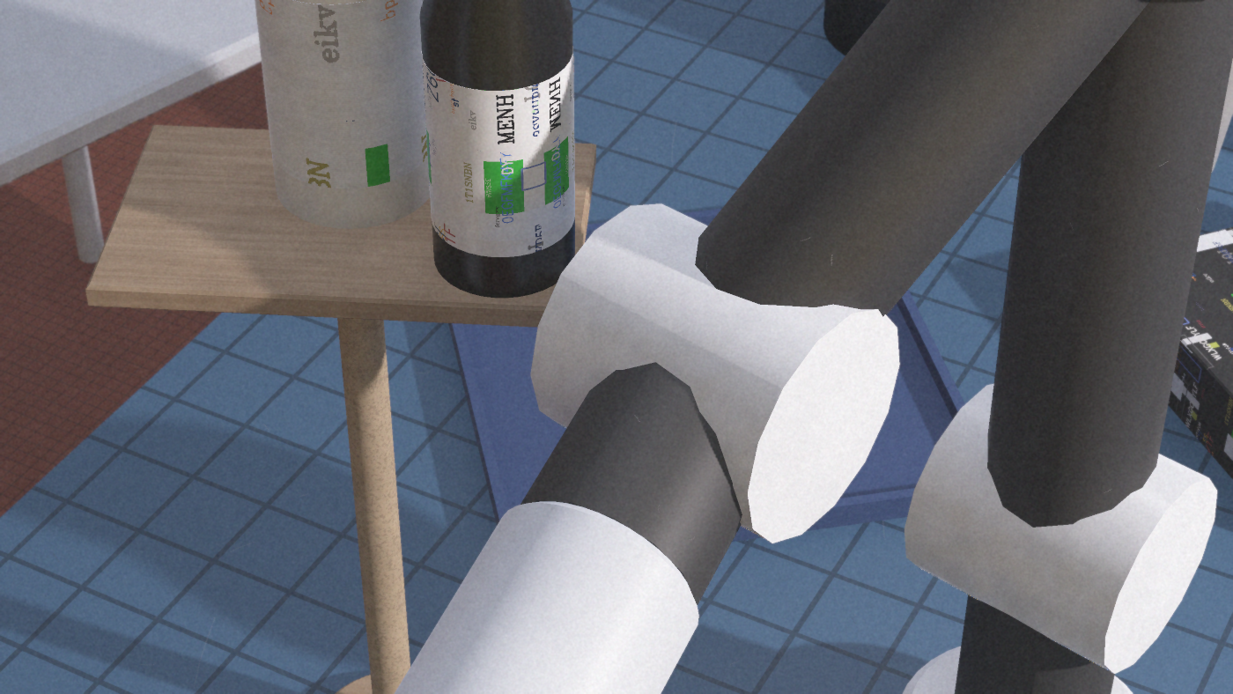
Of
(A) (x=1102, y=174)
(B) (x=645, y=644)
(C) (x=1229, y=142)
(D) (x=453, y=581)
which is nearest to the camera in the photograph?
(B) (x=645, y=644)

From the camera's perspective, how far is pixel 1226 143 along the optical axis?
3.869 ft

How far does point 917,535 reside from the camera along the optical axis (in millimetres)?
762

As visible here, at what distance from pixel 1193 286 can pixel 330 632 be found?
408mm

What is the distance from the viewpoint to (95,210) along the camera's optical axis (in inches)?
95.88

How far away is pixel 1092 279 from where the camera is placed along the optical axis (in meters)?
0.669

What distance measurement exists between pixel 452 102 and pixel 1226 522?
0.458m

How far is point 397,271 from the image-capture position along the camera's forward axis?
2.268 ft

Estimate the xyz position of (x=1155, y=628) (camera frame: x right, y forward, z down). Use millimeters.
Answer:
(178, 769, 93)

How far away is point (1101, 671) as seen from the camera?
0.781 meters

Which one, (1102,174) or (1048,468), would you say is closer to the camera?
(1102,174)

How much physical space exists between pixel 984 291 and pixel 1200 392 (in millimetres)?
129

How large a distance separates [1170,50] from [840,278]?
107 mm

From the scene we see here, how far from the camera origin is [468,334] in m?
1.052

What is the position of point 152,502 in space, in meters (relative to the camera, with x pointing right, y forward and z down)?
(-0.193, 0.970, 0.065)

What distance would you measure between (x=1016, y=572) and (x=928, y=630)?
17.7 centimetres

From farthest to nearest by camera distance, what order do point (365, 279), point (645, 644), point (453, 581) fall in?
point (453, 581), point (365, 279), point (645, 644)

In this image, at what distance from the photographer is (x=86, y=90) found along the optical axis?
1884 mm

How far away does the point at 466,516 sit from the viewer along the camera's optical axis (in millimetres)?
964

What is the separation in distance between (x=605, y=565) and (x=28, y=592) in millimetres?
420

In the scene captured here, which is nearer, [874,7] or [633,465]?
[633,465]

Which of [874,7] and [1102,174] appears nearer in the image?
[1102,174]

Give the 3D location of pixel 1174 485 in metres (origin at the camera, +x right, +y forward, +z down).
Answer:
(0.176, 0.732, 0.044)
